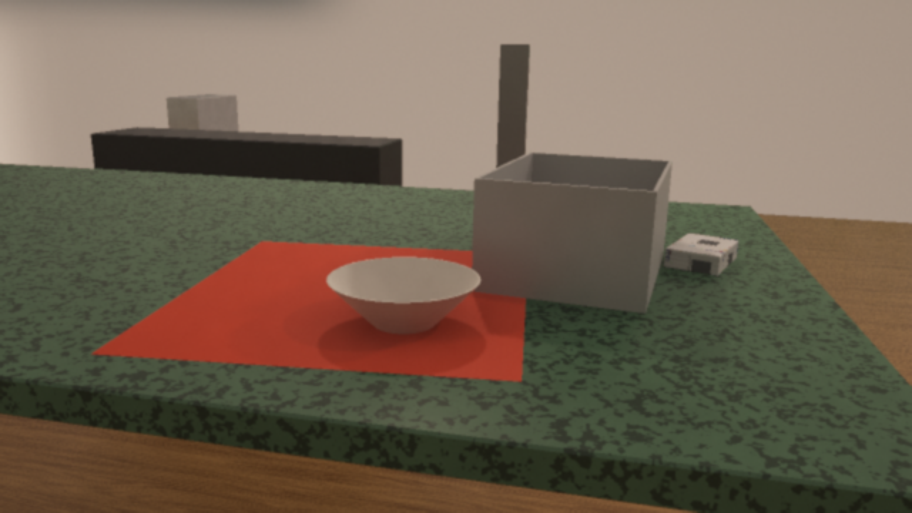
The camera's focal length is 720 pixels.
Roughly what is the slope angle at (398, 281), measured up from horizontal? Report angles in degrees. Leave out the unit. 46
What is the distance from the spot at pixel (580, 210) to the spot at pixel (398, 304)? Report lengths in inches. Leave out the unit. 7.8
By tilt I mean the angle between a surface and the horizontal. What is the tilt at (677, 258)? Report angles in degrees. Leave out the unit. 89
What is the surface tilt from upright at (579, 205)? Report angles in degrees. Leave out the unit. 0
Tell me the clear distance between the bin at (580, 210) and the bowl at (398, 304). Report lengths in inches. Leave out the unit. 1.7
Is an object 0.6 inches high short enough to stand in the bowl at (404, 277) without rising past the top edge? Yes.
